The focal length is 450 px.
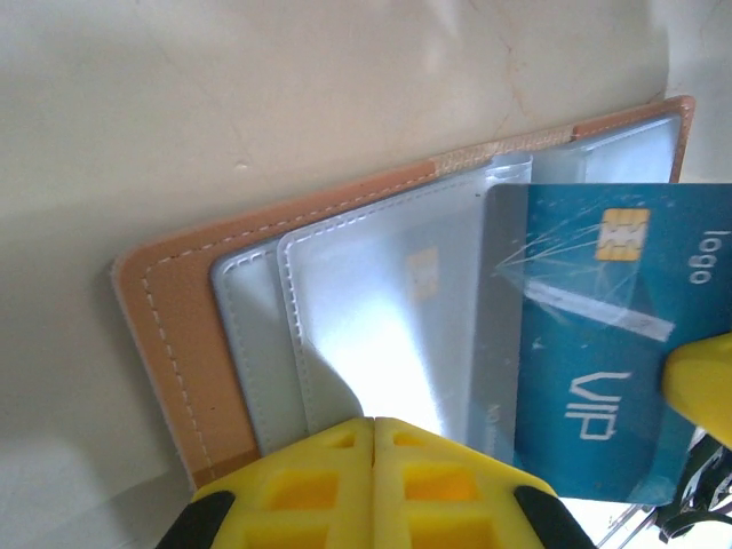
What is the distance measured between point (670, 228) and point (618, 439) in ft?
0.17

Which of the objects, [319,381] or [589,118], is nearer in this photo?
[319,381]

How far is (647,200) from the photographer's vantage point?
9.2cm

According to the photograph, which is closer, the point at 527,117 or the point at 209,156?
the point at 209,156

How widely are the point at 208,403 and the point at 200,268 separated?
2.4 cm

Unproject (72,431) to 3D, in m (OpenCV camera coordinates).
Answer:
(-0.045, 0.024, 0.069)

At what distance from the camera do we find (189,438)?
0.247 feet

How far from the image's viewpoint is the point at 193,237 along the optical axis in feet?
0.22

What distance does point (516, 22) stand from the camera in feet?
0.30

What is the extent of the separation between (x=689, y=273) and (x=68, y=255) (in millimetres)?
115

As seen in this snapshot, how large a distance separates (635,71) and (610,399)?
0.09 meters

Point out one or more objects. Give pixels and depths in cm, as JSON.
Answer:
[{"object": "salmon-tan leather-like bifold card holder", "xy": [172, 309], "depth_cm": 6.7}, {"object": "pale tabletop", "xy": [287, 80], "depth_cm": 7.0}]

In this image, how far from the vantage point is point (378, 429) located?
0.275 feet

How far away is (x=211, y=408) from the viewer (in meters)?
0.07

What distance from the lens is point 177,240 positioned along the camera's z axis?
2.61 inches

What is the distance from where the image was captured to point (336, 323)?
0.266 feet

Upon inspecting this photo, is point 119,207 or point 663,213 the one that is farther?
point 663,213

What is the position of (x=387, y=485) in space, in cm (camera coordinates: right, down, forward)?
(0.3, 3.1, 6.5)
